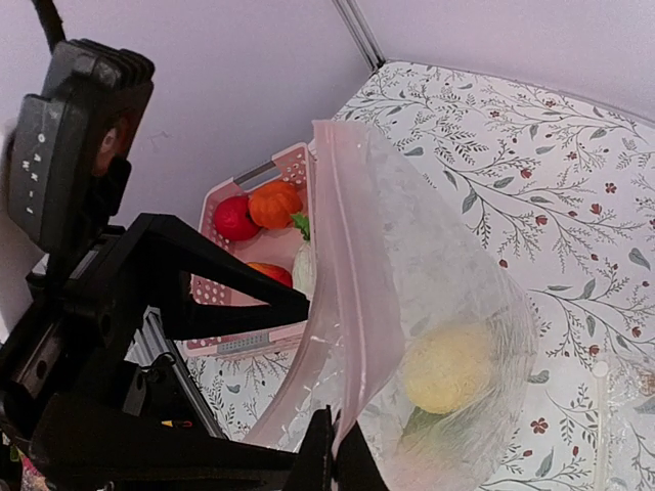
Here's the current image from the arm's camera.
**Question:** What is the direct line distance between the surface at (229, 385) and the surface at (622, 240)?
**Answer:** Roughly 548 mm

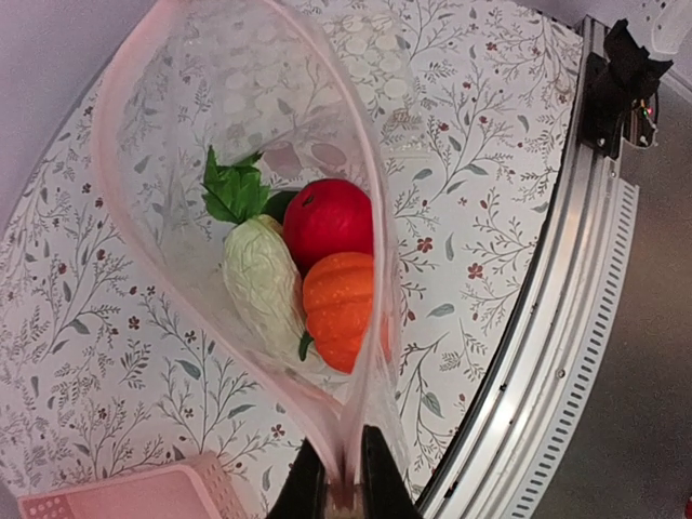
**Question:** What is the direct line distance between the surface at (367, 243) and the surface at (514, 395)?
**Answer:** Roughly 247 mm

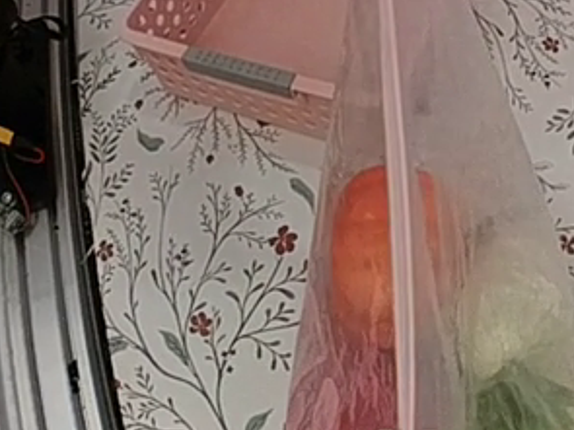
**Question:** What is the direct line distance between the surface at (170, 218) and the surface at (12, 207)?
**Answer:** Roughly 127 mm

